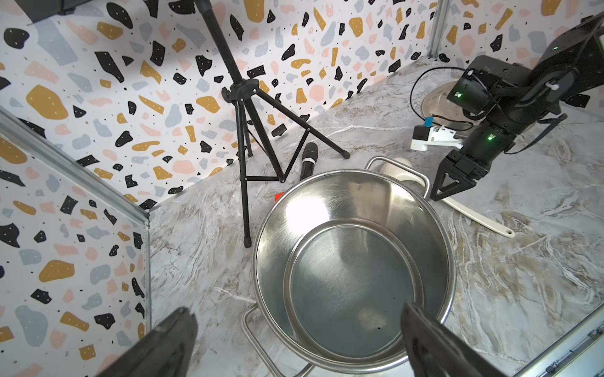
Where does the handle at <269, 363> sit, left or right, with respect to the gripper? left
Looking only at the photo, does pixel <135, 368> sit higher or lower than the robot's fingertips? Pixel <135, 368> is lower in the photo.
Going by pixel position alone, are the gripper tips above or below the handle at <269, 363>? In the 2D image, the gripper tips are above the handle at <269, 363>.
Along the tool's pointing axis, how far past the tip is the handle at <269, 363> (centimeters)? It's 6.7 cm.
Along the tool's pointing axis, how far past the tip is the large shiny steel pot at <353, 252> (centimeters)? Estimated 28.9 cm.
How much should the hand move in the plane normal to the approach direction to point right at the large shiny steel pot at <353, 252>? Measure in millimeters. You'd move 117 mm right and 215 mm down.
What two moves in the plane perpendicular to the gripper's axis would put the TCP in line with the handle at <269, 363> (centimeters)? Move 3.2 cm left and 16.9 cm down.
